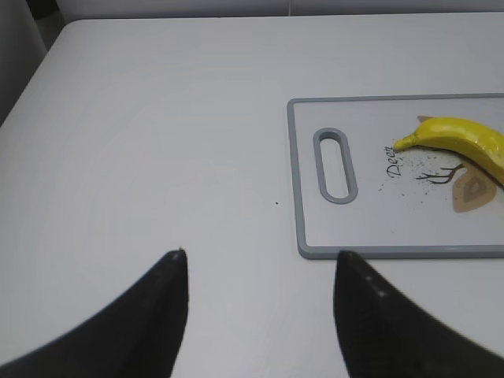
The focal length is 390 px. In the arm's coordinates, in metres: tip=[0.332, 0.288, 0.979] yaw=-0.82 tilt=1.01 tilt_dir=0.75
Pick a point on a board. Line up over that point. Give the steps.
Board: at (296, 180)
Going straight down, the gripper lands: below the picture
Error right in the picture: about 0.046 m
Error up in the picture: about 0.210 m
Picture right, in the arm's axes = (cos(yaw), sin(yaw)) = (cos(-0.82), sin(-0.82)) = (0.682, -0.731)
Picture up, in the arm's axes = (-sin(yaw), cos(yaw)) = (0.731, 0.682)
Move = error right * picture right + error up * picture up = 0.046 * (0.682, -0.731) + 0.210 * (0.731, 0.682) = (0.185, 0.110) m
Goal = tip + move = (0.332, 0.288) + (0.185, 0.110) = (0.517, 0.398) m
Length of the move = sqrt(0.185^2 + 0.110^2) = 0.215 m
Lined up before moving (within 0.02 m)? 0.215 >= 0.02, so no
